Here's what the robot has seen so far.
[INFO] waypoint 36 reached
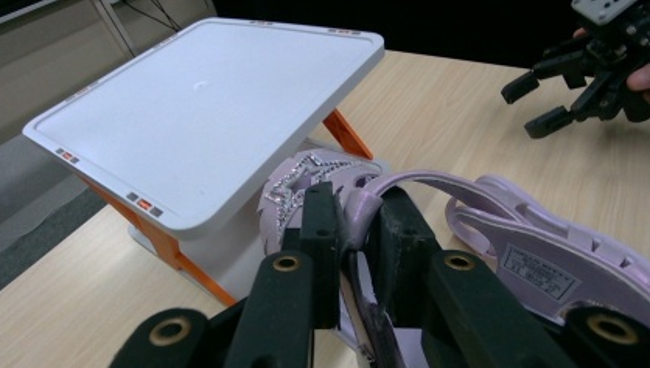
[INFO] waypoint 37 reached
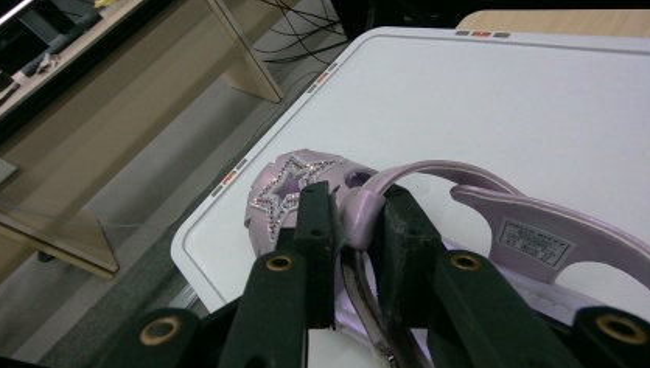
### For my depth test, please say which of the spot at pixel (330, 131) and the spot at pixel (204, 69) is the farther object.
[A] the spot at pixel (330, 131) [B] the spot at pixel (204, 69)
[B]

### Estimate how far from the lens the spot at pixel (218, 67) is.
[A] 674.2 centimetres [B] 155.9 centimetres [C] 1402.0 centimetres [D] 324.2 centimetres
[B]

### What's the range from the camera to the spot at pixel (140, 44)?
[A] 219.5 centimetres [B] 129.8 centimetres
[B]

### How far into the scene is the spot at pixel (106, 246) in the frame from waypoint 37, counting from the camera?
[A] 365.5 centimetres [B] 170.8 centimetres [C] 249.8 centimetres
[B]

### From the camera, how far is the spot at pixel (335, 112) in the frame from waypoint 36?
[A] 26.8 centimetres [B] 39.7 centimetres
[B]

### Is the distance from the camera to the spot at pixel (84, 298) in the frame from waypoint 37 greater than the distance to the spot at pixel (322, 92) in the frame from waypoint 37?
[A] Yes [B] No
[A]

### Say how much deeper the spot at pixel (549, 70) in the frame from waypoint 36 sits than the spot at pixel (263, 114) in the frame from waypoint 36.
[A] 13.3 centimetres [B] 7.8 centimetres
[A]

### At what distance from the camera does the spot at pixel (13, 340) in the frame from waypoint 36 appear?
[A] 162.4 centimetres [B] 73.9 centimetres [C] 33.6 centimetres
[C]

